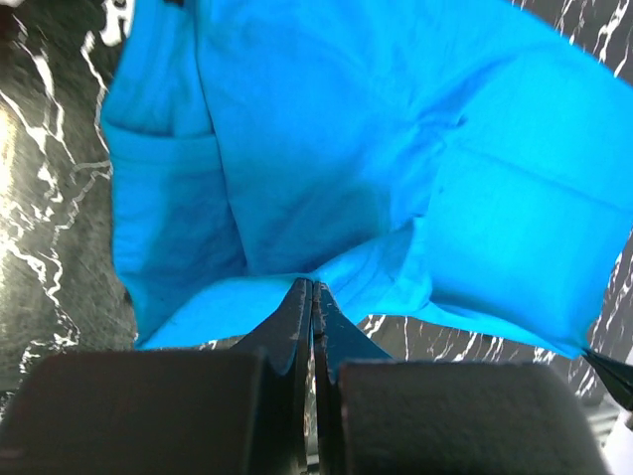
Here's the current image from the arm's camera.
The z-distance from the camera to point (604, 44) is 0.389 m.
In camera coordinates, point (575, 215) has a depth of 0.448 m.
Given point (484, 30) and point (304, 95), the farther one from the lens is point (484, 30).
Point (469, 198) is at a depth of 0.358 m.
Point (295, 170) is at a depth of 0.263 m.
